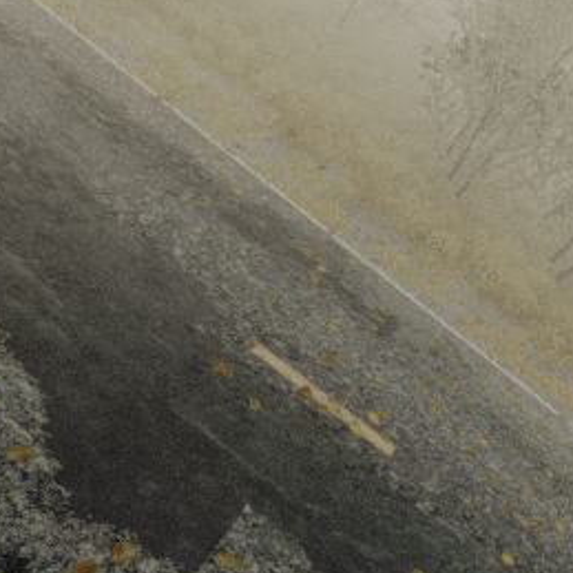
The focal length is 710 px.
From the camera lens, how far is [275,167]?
34.5ft

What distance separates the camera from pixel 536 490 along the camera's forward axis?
22.4ft

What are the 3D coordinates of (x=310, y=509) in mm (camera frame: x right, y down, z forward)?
(191, 1614, 4990)

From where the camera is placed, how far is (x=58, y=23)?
999 centimetres

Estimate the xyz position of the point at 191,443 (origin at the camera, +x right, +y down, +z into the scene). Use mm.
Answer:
(-609, 1094, 4959)

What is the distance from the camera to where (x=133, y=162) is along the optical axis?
7843 mm

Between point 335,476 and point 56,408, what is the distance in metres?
2.03

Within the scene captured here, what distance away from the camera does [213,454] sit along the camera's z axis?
4974mm

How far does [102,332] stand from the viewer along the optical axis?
5.43m

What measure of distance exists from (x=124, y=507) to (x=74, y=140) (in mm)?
4266

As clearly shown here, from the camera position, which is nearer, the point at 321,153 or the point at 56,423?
the point at 56,423

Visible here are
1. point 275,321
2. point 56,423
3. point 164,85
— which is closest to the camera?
point 56,423

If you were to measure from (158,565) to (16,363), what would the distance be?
5.21ft

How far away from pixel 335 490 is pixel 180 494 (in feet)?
4.17

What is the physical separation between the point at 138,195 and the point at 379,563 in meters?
4.21

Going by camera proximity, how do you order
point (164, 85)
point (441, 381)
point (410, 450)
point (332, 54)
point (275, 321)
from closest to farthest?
point (410, 450), point (275, 321), point (441, 381), point (164, 85), point (332, 54)

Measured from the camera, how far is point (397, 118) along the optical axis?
17.8m

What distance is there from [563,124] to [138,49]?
758cm

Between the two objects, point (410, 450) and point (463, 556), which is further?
point (410, 450)

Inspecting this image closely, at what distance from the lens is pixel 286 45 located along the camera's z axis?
15.3 metres

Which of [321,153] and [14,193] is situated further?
[321,153]

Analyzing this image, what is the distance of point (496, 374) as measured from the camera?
29.2 ft

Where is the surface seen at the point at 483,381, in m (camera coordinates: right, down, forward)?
(2.46, 1.19, 8.41)
